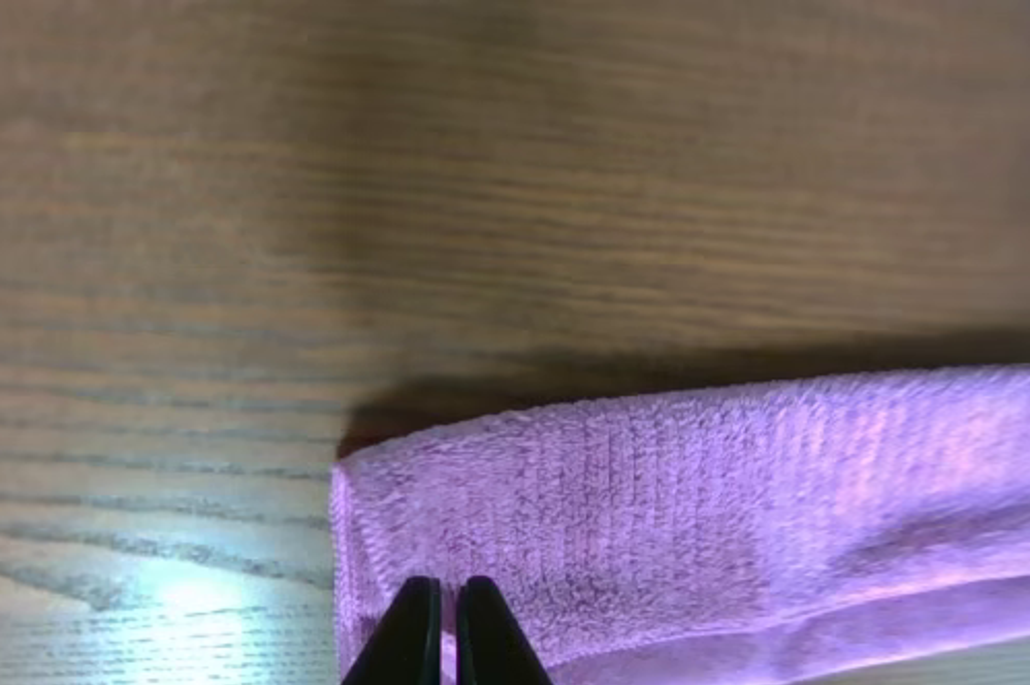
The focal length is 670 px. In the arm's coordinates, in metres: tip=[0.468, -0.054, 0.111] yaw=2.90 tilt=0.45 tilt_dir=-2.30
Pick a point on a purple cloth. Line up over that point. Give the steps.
Purple cloth: pixel (762, 535)
Spot straight below the gripper: (365, 467)
Offset right in the picture ≈ 0.131 m
Offset up in the picture ≈ -0.029 m
Picture right, in the arm's axes = (cos(yaw), sin(yaw)) = (cos(2.90), sin(2.90)) = (-0.971, 0.239)
Picture up, in the arm's axes = (-sin(yaw), cos(yaw)) = (-0.239, -0.971)
Move = offset right × picture right + offset up × picture up = 0.131 × (-0.971, 0.239) + (-0.029) × (-0.239, -0.971) = (-0.120, 0.059) m
New position = tip + move = (0.468, -0.054) + (-0.120, 0.059) = (0.348, 0.005) m
Length of the move = √((-0.120)² + 0.059²) = 0.134 m
Lined up before moving (within 0.02 m)? 0.134 ≥ 0.02, so no
